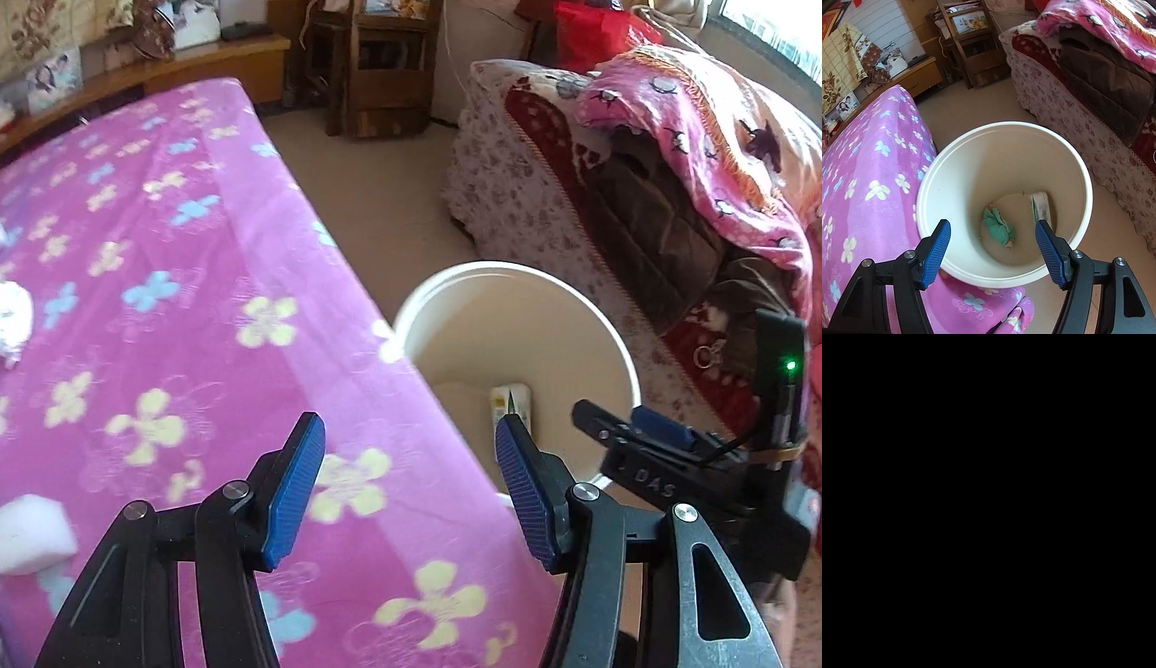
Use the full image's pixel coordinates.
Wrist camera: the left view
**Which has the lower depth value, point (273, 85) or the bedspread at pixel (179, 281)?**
The bedspread at pixel (179, 281), by the look of it.

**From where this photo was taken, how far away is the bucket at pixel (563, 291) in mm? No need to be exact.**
About 389 mm from the camera.

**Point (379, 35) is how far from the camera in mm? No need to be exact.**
Depth: 976 mm.

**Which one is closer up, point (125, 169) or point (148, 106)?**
Going with point (125, 169).

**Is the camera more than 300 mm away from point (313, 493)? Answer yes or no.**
no

